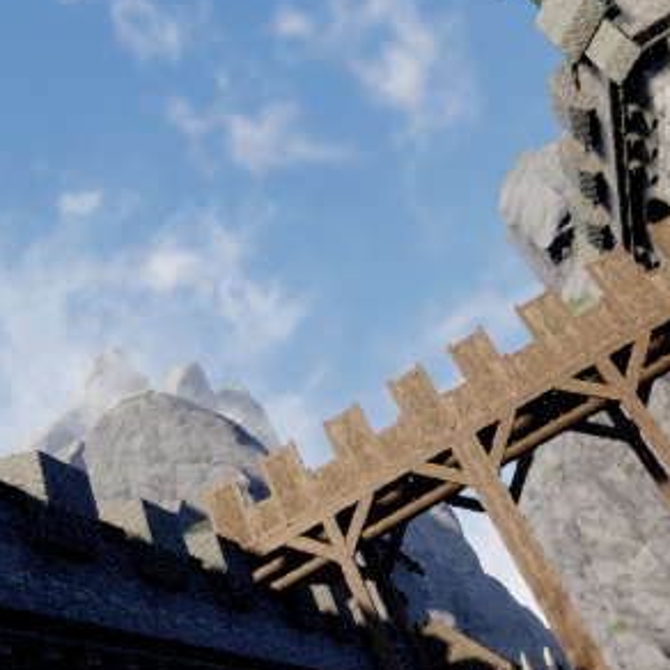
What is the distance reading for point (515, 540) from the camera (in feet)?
53.9

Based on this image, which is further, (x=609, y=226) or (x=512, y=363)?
(x=609, y=226)

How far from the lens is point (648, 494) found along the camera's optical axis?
4685 centimetres

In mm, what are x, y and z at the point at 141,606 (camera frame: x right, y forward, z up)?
(-3822, 14396, -5484)

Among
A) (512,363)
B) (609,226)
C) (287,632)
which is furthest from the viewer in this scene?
(609,226)

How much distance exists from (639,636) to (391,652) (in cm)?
4415

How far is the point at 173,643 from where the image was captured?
14.5 metres

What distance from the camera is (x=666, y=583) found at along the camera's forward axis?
156 ft

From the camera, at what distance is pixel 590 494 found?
2154 inches

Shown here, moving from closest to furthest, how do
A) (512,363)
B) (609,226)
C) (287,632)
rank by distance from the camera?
(512,363) → (287,632) → (609,226)

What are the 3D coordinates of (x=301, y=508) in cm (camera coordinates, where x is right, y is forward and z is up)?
(-83, 1903, -466)

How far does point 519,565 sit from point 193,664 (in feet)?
24.6

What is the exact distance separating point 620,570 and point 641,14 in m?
44.8

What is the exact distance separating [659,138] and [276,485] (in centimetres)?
1321

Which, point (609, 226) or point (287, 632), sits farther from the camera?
point (609, 226)

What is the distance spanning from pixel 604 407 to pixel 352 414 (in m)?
7.06

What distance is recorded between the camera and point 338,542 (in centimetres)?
1819

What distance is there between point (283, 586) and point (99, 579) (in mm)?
8347

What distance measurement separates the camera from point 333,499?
1879 cm

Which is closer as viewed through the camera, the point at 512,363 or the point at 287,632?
the point at 512,363

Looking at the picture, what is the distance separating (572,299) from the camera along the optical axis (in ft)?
199

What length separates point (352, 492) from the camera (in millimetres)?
18722

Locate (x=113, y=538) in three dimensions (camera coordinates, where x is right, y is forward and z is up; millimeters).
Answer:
(-4443, 14903, -4210)
